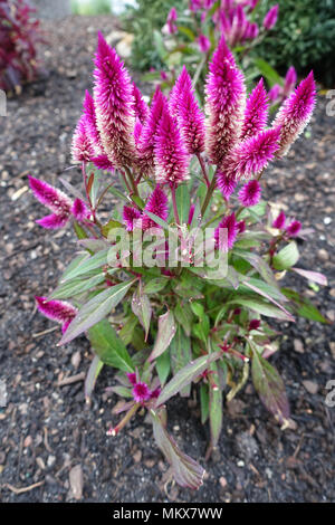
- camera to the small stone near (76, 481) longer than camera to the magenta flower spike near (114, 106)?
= Yes.
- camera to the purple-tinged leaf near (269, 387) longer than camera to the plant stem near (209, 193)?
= Yes.
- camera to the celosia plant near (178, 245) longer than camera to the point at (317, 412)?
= No.
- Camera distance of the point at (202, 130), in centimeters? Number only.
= 31.0
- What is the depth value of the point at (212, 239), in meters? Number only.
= 0.352
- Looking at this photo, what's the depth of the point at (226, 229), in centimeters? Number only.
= 35.0
